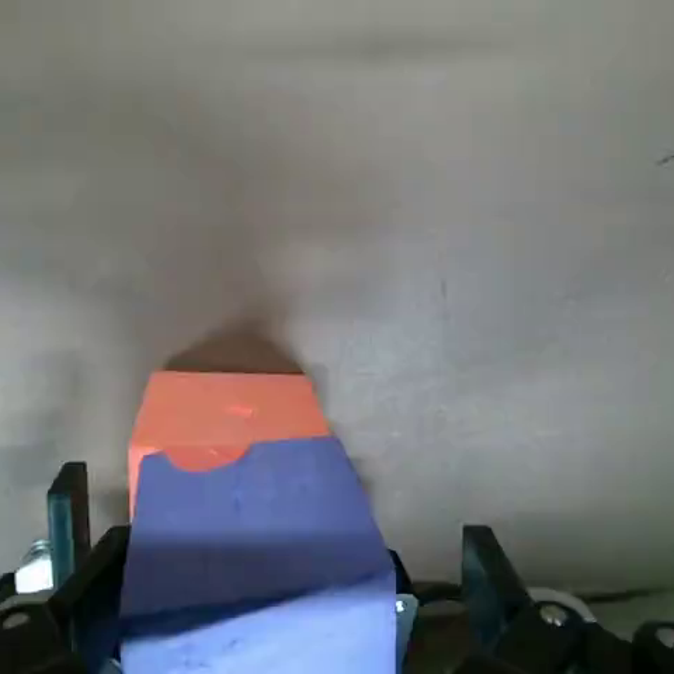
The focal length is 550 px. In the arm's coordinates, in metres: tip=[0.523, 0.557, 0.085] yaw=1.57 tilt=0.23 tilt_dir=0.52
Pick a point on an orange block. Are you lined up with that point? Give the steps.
Orange block: pixel (201, 417)
Going straight down, the gripper lands at: (294, 412)
Offset right in the picture ≈ -0.031 m
Offset up in the picture ≈ 0.023 m
Picture right, in the arm's axes = (cos(yaw), sin(yaw)) = (cos(1.57), sin(1.57)) = (0.001, 1.000)
Picture up, in the arm's axes = (-sin(yaw), cos(yaw)) = (-1.000, 0.001)
Move = offset right · picture right + offset up · picture up = -0.031 · (0.001, 1.000) + 0.023 · (-1.000, 0.001) = (-0.023, -0.031) m
New position = tip + move = (0.523, 0.557) + (-0.023, -0.031) = (0.500, 0.526) m
Length of the move = √((-0.023)² + (-0.031)²) = 0.039 m
Lined up (within 0.02 m)? 0.039 ≥ 0.02, so no
